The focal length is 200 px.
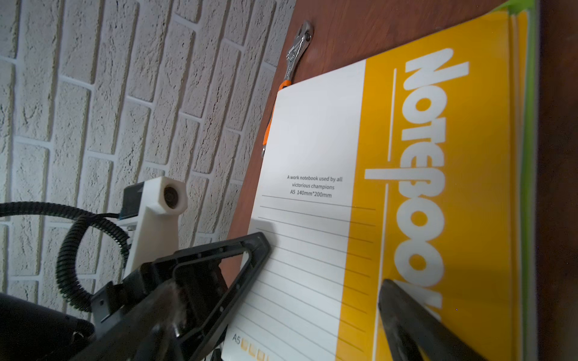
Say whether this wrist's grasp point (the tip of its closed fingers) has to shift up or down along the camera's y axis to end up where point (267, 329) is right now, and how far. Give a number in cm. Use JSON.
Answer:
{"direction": "down", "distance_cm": 5.4}

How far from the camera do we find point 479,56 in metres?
0.102

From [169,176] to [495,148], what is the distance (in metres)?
0.492

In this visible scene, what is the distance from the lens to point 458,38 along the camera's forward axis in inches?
4.43

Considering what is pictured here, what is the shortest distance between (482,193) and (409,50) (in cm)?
9.5

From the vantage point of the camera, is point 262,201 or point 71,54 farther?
point 71,54

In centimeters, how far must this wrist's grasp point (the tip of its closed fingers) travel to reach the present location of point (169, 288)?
4.9

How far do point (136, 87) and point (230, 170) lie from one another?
23.6 centimetres

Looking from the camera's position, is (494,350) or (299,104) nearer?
(494,350)

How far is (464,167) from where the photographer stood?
3.91 inches

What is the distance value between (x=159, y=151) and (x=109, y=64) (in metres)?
0.159

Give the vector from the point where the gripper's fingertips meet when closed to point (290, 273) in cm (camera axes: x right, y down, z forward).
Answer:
(0.8, 1.6, 5.5)

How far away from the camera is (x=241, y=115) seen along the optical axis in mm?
470

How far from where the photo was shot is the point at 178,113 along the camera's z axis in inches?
16.53

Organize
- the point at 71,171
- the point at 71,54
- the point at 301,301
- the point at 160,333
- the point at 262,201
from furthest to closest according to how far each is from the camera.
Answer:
the point at 71,171, the point at 71,54, the point at 262,201, the point at 301,301, the point at 160,333

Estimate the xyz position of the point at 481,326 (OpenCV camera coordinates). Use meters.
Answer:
(0.089, 0.061, 0.089)

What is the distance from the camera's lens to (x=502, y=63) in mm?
95

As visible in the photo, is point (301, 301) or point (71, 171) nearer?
point (301, 301)

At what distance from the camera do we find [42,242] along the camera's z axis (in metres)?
0.394

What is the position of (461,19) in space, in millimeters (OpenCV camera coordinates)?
(108, -87, 119)

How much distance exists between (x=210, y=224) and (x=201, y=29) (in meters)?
0.401

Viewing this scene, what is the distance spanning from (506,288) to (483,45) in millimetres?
107

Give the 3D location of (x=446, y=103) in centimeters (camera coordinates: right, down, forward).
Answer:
(9.0, -3.7, 10.9)

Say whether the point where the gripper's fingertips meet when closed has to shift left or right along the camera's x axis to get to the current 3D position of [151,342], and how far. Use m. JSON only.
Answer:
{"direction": "left", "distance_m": 0.051}

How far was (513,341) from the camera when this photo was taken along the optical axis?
8.2 centimetres

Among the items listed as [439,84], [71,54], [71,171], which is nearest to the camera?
[439,84]

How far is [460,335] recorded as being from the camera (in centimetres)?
9.3
